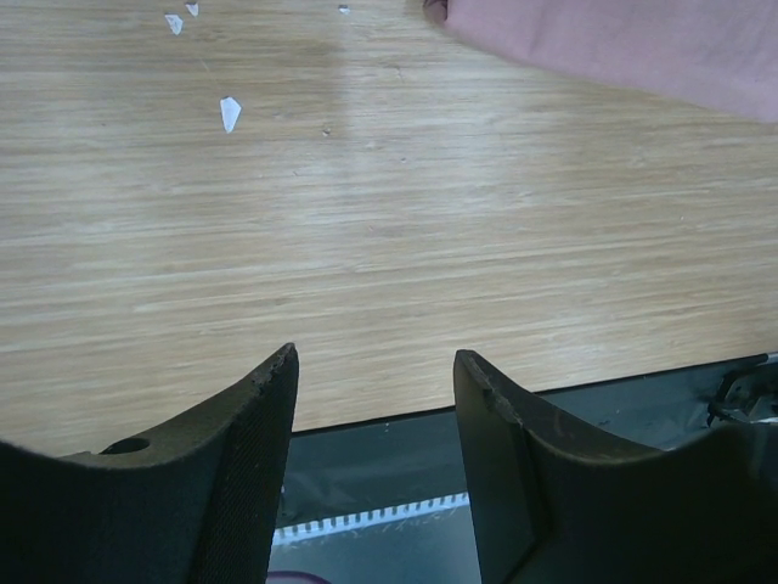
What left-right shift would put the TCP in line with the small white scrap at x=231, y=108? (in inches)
It's 2.8 inches to the left.
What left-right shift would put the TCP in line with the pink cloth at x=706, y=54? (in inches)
It's 7.3 inches to the right.
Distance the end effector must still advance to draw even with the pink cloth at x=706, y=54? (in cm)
19.4 centimetres from the fingertips.
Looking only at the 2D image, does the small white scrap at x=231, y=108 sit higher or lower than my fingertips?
In the 2D image, the small white scrap at x=231, y=108 appears higher than the fingertips.
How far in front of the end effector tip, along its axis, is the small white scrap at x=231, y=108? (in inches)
That'd be 5.2 inches.
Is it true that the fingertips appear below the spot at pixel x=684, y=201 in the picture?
Yes.
